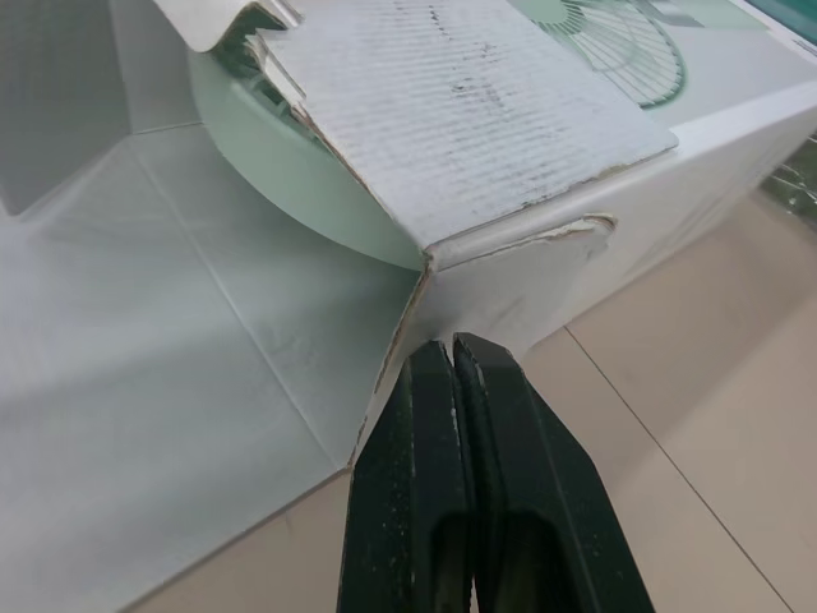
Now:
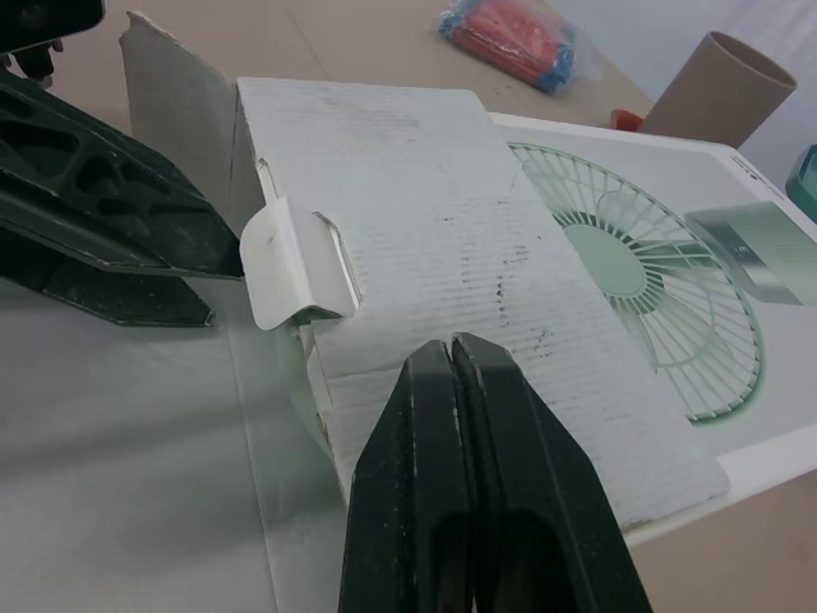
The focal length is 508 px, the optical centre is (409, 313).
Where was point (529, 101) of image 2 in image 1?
out of view
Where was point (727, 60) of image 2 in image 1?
out of view
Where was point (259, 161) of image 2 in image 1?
out of view
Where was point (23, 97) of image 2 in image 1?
out of view
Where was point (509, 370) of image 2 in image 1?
on the gripper
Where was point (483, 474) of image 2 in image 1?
on the gripper
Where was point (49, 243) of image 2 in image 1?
out of view
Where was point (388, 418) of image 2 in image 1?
on the gripper
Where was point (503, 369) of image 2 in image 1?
on the gripper
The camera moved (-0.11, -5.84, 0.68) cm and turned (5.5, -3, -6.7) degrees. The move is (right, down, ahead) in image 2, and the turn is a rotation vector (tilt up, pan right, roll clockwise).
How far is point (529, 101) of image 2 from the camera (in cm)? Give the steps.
In image 1: out of view, so can't triangulate
Estimated depth ≈ 41.5 cm
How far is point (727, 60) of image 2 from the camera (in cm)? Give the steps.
In image 1: out of view, so can't triangulate
Estimated depth ≈ 33.2 cm
